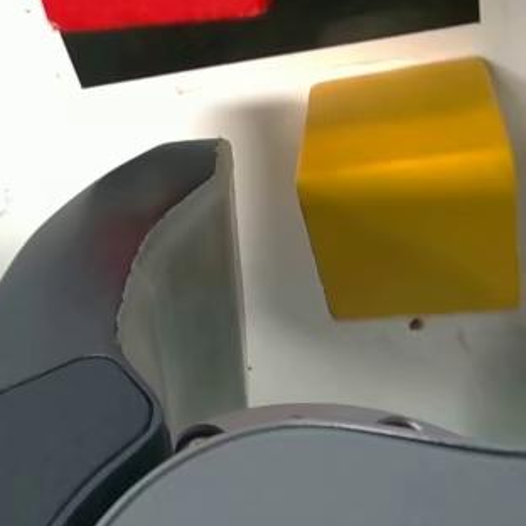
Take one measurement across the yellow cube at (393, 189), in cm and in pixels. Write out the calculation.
Actual size: about 3.6 cm
Endpoints: (299, 196), (515, 182)
Size in the image = sqrt((515 - 299)^2 + (196 - 182)^2) = 216 px
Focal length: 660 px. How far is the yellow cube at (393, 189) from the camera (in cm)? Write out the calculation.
Distance = focal length * actual size / size in the image = 660 * 3.6 / 216 = 11.0 cm
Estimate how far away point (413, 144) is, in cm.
11.8
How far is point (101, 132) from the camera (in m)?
0.178
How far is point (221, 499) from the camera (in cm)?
5.6
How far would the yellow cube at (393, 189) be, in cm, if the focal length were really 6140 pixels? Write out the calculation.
Distance = focal length * actual size / size in the image = 6140 * 3.6 / 216 = 102.3 cm
